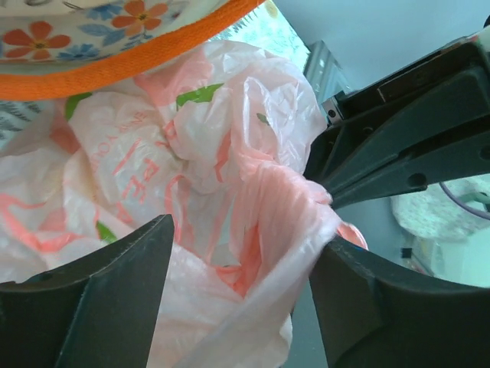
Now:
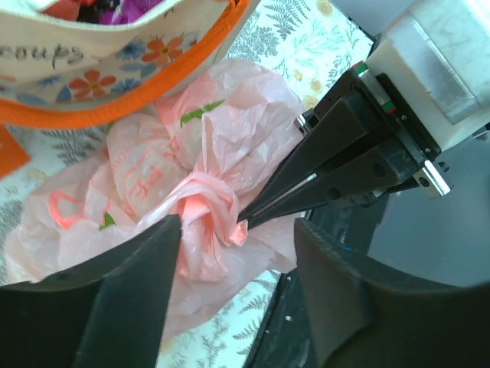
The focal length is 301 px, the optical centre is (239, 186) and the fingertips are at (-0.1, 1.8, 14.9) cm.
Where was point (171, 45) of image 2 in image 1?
[152, 13]
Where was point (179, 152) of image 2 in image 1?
[176, 140]
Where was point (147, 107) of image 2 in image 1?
[120, 85]
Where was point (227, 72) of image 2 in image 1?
[227, 53]
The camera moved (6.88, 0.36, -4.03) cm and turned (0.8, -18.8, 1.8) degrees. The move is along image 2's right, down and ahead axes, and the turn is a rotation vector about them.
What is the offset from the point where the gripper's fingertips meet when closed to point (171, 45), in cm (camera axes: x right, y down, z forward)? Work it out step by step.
In image 1: (152, 13)
Lens distortion: small
Without the rotation = (152, 13) rotated by (-0.8, 18.8, -1.8) degrees = (248, 27)
Disparity in x = 248 - 171 = 77 px
Pixels from centre = 248 - 239 = 9 px
Depth = (focal length × move right - pixels from centre × move ahead) / disparity = (301 × 6.88 - 9 × (-4.03)) / 77 = (2070.88 - (-36.27)) / 77 = 2107.15 / 77 = 27.4 cm
Right of the camera = (x - centre x) × depth / focal length = (171 - 239) × 27.4 / 301 = -6.2 cm
Down from the camera = (y - centre y) × depth / focal length = (45 - 186) × 27.4 / 301 = -12.8 cm
Offset = (right, down, depth) - fingertips = (-6.2, -12.8, 27.4) - (-0.1, 1.8, 14.9) = (-6.1, -14.6, 12.5) cm
Would closing now pinch that exact spot? no
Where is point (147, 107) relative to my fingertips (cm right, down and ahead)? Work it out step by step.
In image 1: (120, 85)
Lens distortion: small
Without the rotation = (120, 85) rotated by (-0.8, 18.8, -1.8) degrees = (222, 99)
Disparity in x = 222 - 147 = 75 px
Pixels from centre = 222 - 239 = -17 px
Depth = (focal length × move right - pixels from centre × move ahead) / disparity = (301 × 6.88 - (-17) × (-4.03)) / 75 = (2070.88 - 68.51) / 75 = 2002.37 / 75 = 26.7 cm
Right of the camera = (x - centre x) × depth / focal length = (147 - 239) × 26.7 / 301 = -8.2 cm
Down from the camera = (y - centre y) × depth / focal length = (107 - 186) × 26.7 / 301 = -7.0 cm
Offset = (right, down, depth) - fingertips = (-8.2, -7.0, 26.7) - (-0.1, 1.8, 14.9) = (-8.1, -8.8, 11.8) cm
Would closing now pinch that exact spot? no
